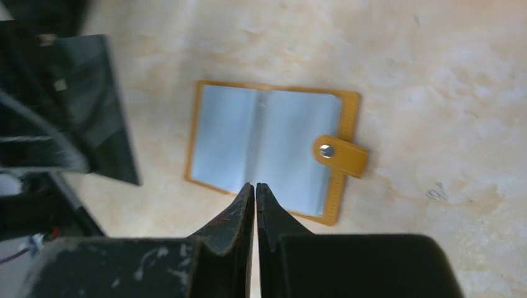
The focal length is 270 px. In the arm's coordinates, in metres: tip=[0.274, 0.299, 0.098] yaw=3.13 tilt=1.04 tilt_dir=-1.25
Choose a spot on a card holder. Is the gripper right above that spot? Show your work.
Card holder: pixel (270, 130)
Where the gripper would land: (304, 183)
Error right in the image: about -0.032 m
Error up in the image: about 0.046 m
Image right, in the arm's axes = (cos(yaw), sin(yaw)) = (cos(3.13), sin(3.13)) = (-1.000, 0.012)
Image up, in the arm's axes = (-sin(yaw), cos(yaw)) = (-0.012, -1.000)
Move = error right * image right + error up * image up = -0.032 * (-1.000, 0.012) + 0.046 * (-0.012, -1.000) = (0.031, -0.046) m
Target = tip + move = (0.274, 0.299) + (0.031, -0.046) = (0.305, 0.253) m
Distance to move = sqrt(0.031^2 + (-0.046)^2) = 0.055 m
Lined up (within 0.02 m)? 0.055 >= 0.02, so no
